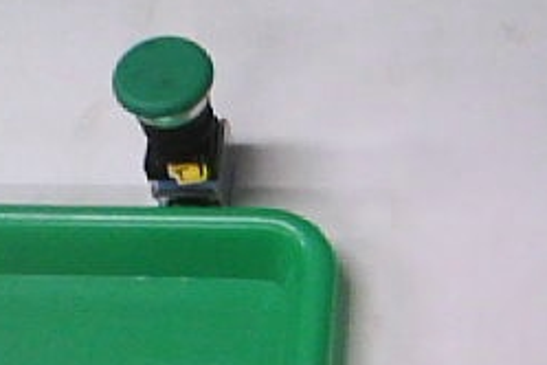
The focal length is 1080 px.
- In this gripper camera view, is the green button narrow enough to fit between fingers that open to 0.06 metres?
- Yes
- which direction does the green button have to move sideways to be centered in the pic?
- Right
